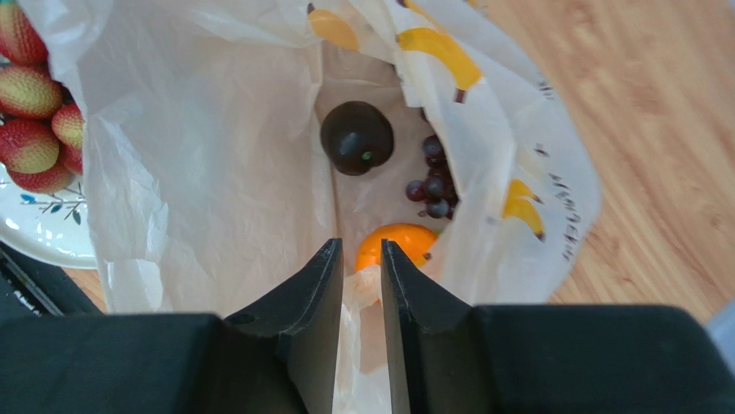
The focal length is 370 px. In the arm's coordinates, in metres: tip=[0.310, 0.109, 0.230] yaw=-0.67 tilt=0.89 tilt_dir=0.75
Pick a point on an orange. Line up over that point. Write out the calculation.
Orange: pixel (414, 237)
Spot straight below the gripper: (327, 222)
Error right in the picture ≈ 0.075 m
Error up in the picture ≈ -0.012 m
Picture right, in the arm's axes = (cos(yaw), sin(yaw)) = (cos(-0.67), sin(-0.67)) = (0.784, -0.621)
Picture up, in the arm's axes = (-sin(yaw), cos(yaw)) = (0.621, 0.784)
Move = error right · picture right + error up · picture up = 0.075 · (0.784, -0.621) + (-0.012) · (0.621, 0.784) = (0.051, -0.056) m
Target = tip + move = (0.310, 0.109) + (0.051, -0.056) = (0.361, 0.053) m
Length of the move = √(0.051² + (-0.056)²) = 0.076 m
Lined up to begin with (within 0.02 m)? 0.076 ≥ 0.02, so no
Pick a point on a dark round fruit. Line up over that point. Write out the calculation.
Dark round fruit: pixel (356, 133)
Spot straight below the gripper: (327, 222)
Error right in the picture ≈ 0.021 m
Error up in the picture ≈ 0.077 m
Picture right, in the arm's axes = (cos(yaw), sin(yaw)) = (cos(-0.67), sin(-0.67)) = (0.784, -0.621)
Picture up, in the arm's axes = (-sin(yaw), cos(yaw)) = (0.621, 0.784)
Move = error right · picture right + error up · picture up = 0.021 · (0.784, -0.621) + 0.077 · (0.621, 0.784) = (0.064, 0.047) m
Target = tip + move = (0.310, 0.109) + (0.064, 0.047) = (0.374, 0.156) m
Length of the move = √(0.064² + 0.047²) = 0.079 m
Lined up to begin with (within 0.02 m)? 0.079 ≥ 0.02, so no
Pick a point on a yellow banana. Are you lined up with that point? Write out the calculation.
Yellow banana: pixel (420, 39)
Spot straight below the gripper: (327, 222)
Error right in the picture ≈ 0.035 m
Error up in the picture ≈ 0.099 m
Picture right, in the arm's axes = (cos(yaw), sin(yaw)) = (cos(-0.67), sin(-0.67)) = (0.784, -0.621)
Picture up, in the arm's axes = (-sin(yaw), cos(yaw)) = (0.621, 0.784)
Move = error right · picture right + error up · picture up = 0.035 · (0.784, -0.621) + 0.099 · (0.621, 0.784) = (0.089, 0.056) m
Target = tip + move = (0.310, 0.109) + (0.089, 0.056) = (0.399, 0.165) m
Length of the move = √(0.089² + 0.056²) = 0.105 m
Lined up (within 0.02 m)? 0.105 ≥ 0.02, so no
